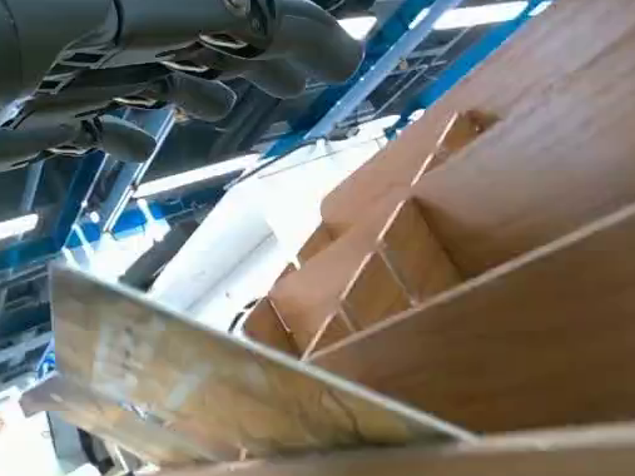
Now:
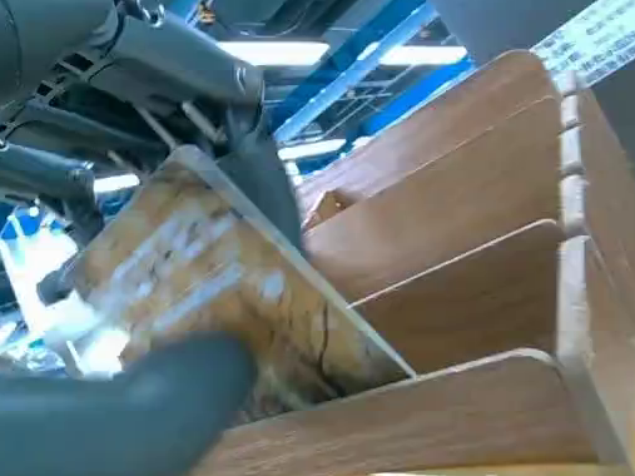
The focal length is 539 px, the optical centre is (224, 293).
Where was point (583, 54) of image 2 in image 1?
out of view
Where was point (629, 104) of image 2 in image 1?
out of view
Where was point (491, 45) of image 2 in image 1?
out of view
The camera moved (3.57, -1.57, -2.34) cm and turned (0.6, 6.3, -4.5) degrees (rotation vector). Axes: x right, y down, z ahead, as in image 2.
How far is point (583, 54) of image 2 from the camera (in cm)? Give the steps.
In image 1: out of view, so can't triangulate
Depth ≈ 22.7 cm
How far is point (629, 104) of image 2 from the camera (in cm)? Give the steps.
In image 1: out of view, so can't triangulate
Depth ≈ 22.8 cm
